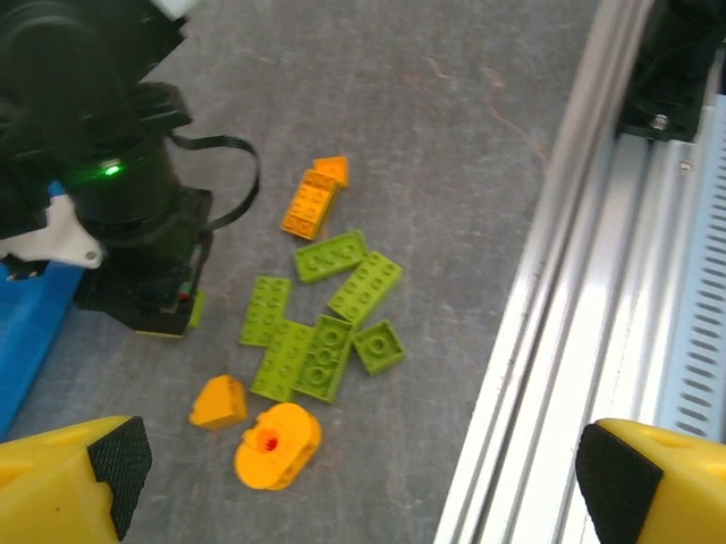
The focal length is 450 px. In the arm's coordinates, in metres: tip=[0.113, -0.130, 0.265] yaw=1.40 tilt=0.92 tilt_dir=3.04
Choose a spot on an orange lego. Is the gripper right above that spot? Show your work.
Orange lego: pixel (278, 447)
Where the gripper would land: (400, 479)
Error right in the picture ≈ -0.085 m
Error up in the picture ≈ 0.020 m
Picture right, in the arm's axes = (cos(yaw), sin(yaw)) = (cos(1.40), sin(1.40)) = (0.170, 0.985)
Picture up, in the arm's axes = (-sin(yaw), cos(yaw)) = (-0.985, 0.170)
Move = error right * picture right + error up * picture up = -0.085 * (0.170, 0.985) + 0.020 * (-0.985, 0.170) = (-0.034, -0.080) m
New position = tip + move = (0.113, -0.130) + (-0.034, -0.080) = (0.079, -0.210) m
Distance to move = sqrt((-0.034)^2 + (-0.080)^2) = 0.087 m
Lined up (within 0.02 m)? 0.087 >= 0.02, so no
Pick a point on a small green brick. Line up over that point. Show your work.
Small green brick: pixel (323, 260)
Where the gripper would land: (400, 479)
Error right in the picture ≈ -0.062 m
Error up in the picture ≈ 0.181 m
Picture right, in the arm's axes = (cos(yaw), sin(yaw)) = (cos(1.40), sin(1.40)) = (0.170, 0.985)
Picture up, in the arm's axes = (-sin(yaw), cos(yaw)) = (-0.985, 0.170)
Move = error right * picture right + error up * picture up = -0.062 * (0.170, 0.985) + 0.181 * (-0.985, 0.170) = (-0.189, -0.030) m
New position = tip + move = (0.113, -0.130) + (-0.189, -0.030) = (-0.076, -0.160) m
Distance to move = sqrt((-0.189)^2 + (-0.030)^2) = 0.191 m
Lined up before moving (within 0.02 m)? 0.191 >= 0.02, so no
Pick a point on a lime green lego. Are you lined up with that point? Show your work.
Lime green lego: pixel (270, 294)
Where the gripper would land: (400, 479)
Error right in the picture ≈ -0.109 m
Error up in the picture ≈ 0.151 m
Picture right, in the arm's axes = (cos(yaw), sin(yaw)) = (cos(1.40), sin(1.40)) = (0.170, 0.985)
Picture up, in the arm's axes = (-sin(yaw), cos(yaw)) = (-0.985, 0.170)
Move = error right * picture right + error up * picture up = -0.109 * (0.170, 0.985) + 0.151 * (-0.985, 0.170) = (-0.167, -0.082) m
New position = tip + move = (0.113, -0.130) + (-0.167, -0.082) = (-0.054, -0.212) m
Distance to move = sqrt((-0.167)^2 + (-0.082)^2) = 0.186 m
Lined up (within 0.02 m)? 0.186 >= 0.02, so no
